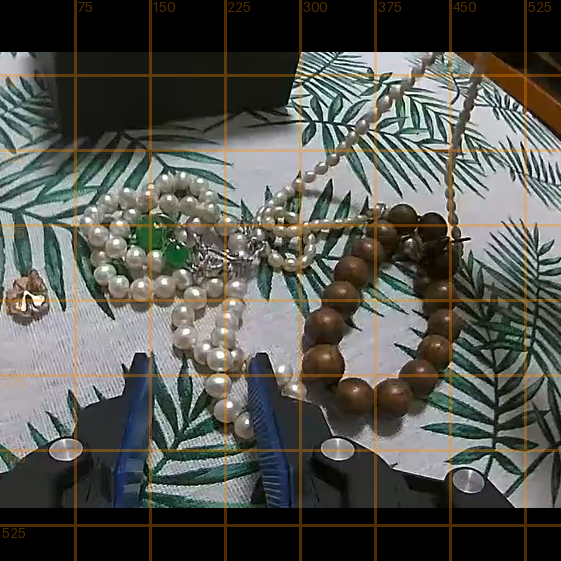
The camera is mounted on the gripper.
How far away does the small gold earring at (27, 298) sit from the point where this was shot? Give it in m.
0.125 m.
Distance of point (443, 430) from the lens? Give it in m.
0.141 m.
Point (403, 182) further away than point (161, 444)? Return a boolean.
True
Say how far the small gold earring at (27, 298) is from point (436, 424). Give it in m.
0.146 m.
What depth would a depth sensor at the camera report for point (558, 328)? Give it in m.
0.189 m.
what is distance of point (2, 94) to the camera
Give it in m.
0.193 m.
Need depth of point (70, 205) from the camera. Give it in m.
0.158 m.
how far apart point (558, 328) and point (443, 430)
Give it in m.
0.101 m.
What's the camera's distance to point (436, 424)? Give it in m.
0.142 m.
